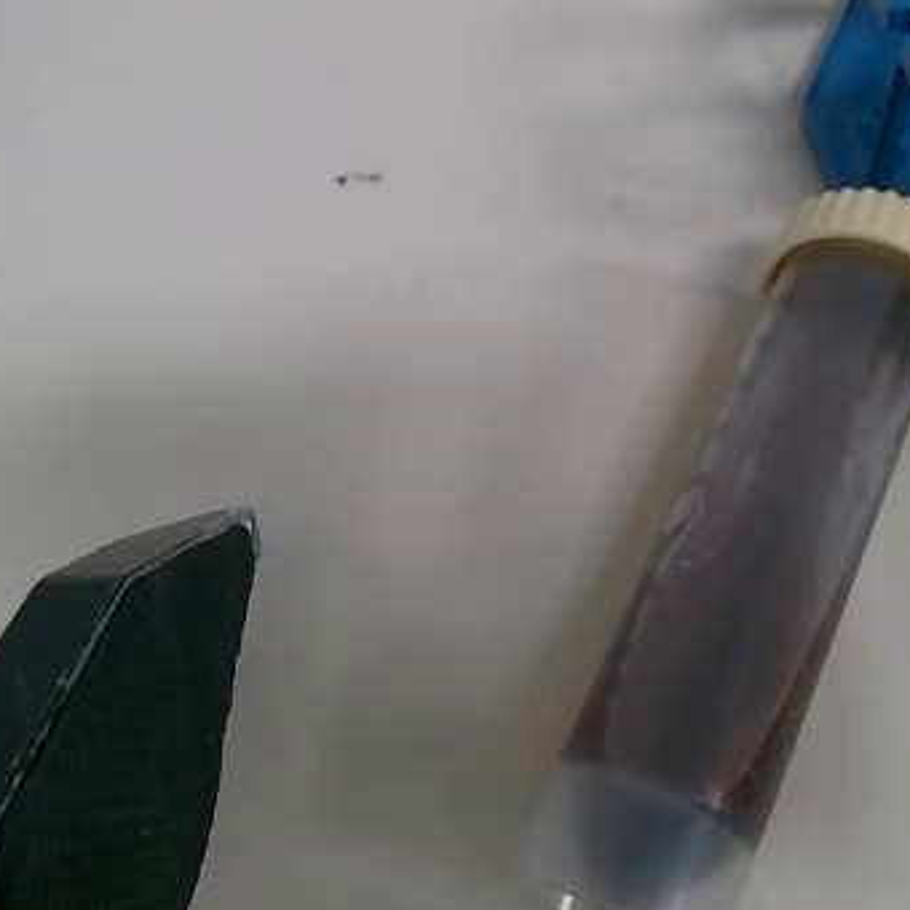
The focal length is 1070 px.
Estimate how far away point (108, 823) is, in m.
0.069
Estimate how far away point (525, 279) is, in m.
0.195
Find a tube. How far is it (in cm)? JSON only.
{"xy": [659, 796], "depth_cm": 12.5}
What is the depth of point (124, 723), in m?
0.072
